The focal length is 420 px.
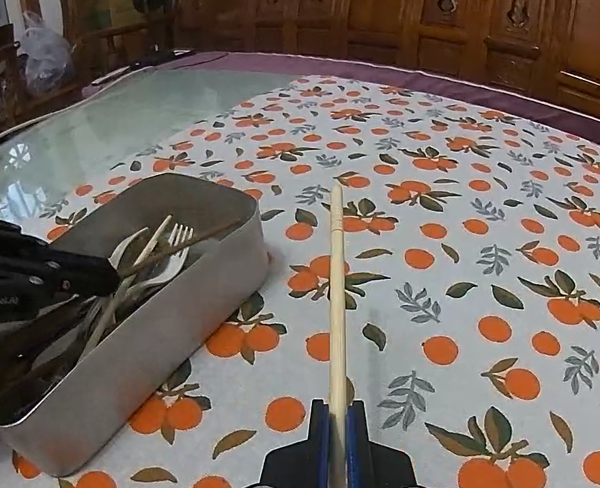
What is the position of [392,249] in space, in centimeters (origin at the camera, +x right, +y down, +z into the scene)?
(6.7, 0.4, 30.2)

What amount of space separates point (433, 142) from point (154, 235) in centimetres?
32.2

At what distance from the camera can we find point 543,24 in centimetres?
93.8

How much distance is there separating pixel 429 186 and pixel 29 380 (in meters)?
0.361

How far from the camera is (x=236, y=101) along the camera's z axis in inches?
25.23

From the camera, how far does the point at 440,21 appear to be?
112.9 cm

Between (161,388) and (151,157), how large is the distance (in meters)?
0.344

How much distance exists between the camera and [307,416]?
7.92 inches

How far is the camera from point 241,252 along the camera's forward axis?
9.94 inches

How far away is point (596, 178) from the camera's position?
1.291ft

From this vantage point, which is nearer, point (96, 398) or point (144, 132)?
point (96, 398)

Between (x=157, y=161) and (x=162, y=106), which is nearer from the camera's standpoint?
(x=157, y=161)

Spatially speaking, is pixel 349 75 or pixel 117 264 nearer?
pixel 117 264

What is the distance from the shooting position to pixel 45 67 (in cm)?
157.6

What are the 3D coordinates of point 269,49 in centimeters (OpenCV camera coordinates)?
(-13.4, -78.4, 156.3)

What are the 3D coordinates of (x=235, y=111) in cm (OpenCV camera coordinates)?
(-9.7, -19.8, 60.0)

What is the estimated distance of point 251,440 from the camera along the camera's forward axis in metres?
0.192

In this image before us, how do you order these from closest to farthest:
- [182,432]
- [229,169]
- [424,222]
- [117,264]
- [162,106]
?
1. [182,432]
2. [117,264]
3. [424,222]
4. [229,169]
5. [162,106]

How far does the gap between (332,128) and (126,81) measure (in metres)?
0.696

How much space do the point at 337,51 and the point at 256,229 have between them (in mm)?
1320

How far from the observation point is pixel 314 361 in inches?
9.06

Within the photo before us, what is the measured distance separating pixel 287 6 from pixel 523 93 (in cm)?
93.1

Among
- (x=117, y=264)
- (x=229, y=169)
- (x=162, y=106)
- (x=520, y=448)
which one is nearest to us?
(x=520, y=448)
